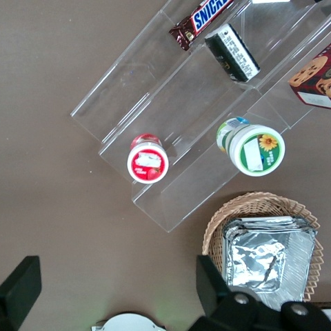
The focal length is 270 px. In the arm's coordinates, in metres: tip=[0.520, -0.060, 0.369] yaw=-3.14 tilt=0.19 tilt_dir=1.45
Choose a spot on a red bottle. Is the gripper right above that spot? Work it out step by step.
Red bottle: at (147, 159)
Where the gripper would land: (132, 158)
Gap right in the image ≈ 0.020 m
Gap up in the image ≈ -0.001 m
Image right, in the arm's axes = (cos(yaw), sin(yaw)) = (cos(-3.14), sin(-3.14)) = (-1.000, -0.002)
Image up, in the arm's axes = (-sin(yaw), cos(yaw)) = (0.002, -1.000)
Move = gap right × image right + gap up × image up = 0.020 × (-1.000, -0.002) + (-0.001) × (0.002, -1.000) = (-0.020, 0.001) m
New position = tip + move = (0.520, -0.060) + (-0.020, 0.001) = (0.500, -0.059) m
Distance to move = √((-0.020)² + 0.001²) = 0.02002 m
Lined up (within 0.02 m)? 0.02002 ≥ 0.02, so no
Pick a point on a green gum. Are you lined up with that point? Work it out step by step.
Green gum: at (252, 146)
Where the gripper would land: (132, 158)
Gap right in the image ≈ 0.130 m
Gap up in the image ≈ 0.030 m
Image right, in the arm's axes = (cos(yaw), sin(yaw)) = (cos(-3.14), sin(-3.14)) = (-1.000, -0.002)
Image up, in the arm's axes = (-sin(yaw), cos(yaw)) = (0.002, -1.000)
Move = gap right × image right + gap up × image up = 0.130 × (-1.000, -0.002) + 0.030 × (0.002, -1.000) = (-0.130, -0.030) m
New position = tip + move = (0.520, -0.060) + (-0.130, -0.030) = (0.390, -0.090) m
Distance to move = √((-0.130)² + (-0.030)²) = 0.133 m
Lined up (within 0.02 m)? 0.133 ≥ 0.02, so no
